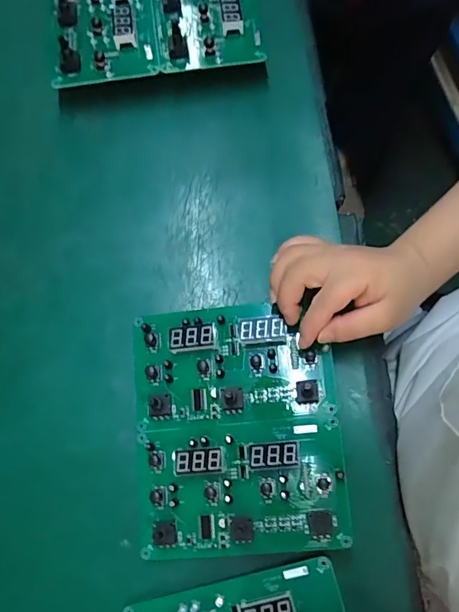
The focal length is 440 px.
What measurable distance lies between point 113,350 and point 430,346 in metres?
0.276

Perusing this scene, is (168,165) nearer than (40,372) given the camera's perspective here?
No

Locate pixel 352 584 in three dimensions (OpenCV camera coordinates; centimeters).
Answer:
(9.9, 22.4, 31.2)

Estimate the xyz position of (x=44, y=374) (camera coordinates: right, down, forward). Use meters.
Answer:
(-0.160, 0.066, 0.387)

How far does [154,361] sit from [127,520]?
5.20 inches

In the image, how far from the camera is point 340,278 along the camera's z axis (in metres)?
0.329

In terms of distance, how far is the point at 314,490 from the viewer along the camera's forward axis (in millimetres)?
318

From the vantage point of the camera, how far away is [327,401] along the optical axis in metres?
0.341

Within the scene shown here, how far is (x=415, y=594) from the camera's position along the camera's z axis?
30.6cm

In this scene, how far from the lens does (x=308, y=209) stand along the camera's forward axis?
0.433 m

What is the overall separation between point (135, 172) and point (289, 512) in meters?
0.335

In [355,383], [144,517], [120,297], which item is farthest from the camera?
[120,297]

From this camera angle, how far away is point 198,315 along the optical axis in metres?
0.389

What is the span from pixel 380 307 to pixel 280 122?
0.714 ft

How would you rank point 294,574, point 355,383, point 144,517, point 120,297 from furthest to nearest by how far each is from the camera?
point 120,297 → point 355,383 → point 144,517 → point 294,574

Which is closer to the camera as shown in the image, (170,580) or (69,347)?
(170,580)

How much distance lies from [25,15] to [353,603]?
0.643 metres

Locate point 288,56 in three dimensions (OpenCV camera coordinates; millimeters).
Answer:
(60, -232, 478)

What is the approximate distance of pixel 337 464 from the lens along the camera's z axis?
0.323 metres

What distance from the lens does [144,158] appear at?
0.450 metres

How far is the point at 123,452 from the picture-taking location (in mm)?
357

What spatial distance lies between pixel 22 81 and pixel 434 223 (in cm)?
40.8

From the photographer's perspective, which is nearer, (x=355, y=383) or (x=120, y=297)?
(x=355, y=383)
